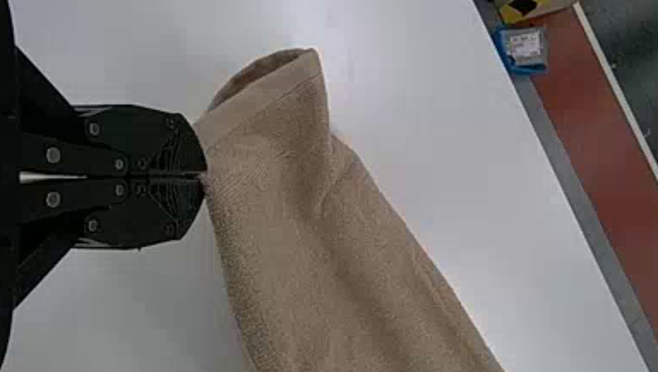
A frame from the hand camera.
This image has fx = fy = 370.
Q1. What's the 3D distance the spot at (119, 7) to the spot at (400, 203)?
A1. About 285 mm.

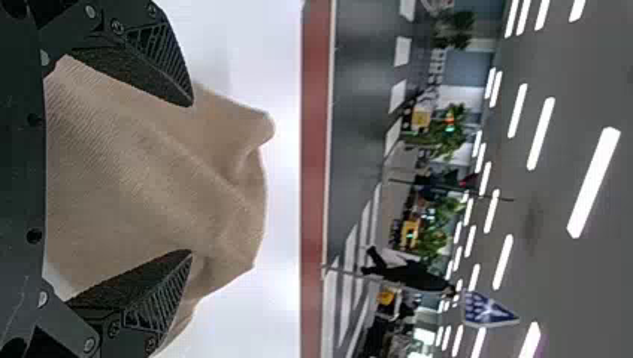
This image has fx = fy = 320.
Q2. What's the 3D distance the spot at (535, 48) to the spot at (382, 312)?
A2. About 7487 mm.

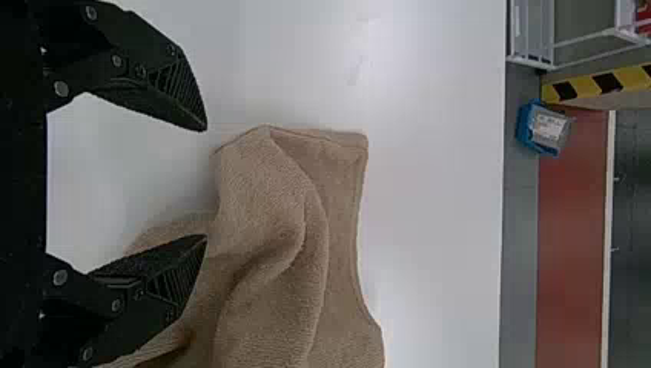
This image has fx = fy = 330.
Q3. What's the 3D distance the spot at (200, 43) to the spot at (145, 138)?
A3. About 86 mm.

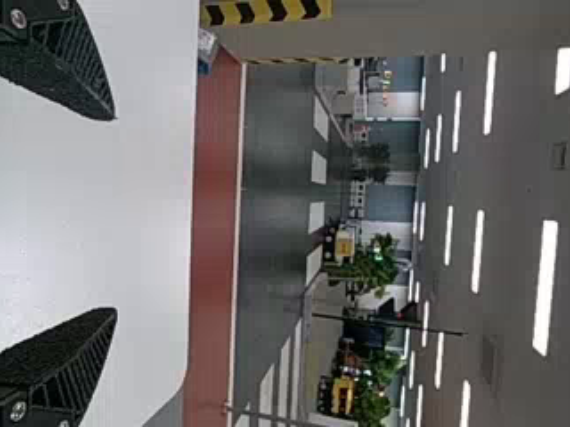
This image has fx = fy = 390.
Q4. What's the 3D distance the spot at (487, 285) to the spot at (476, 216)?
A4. About 1389 mm.

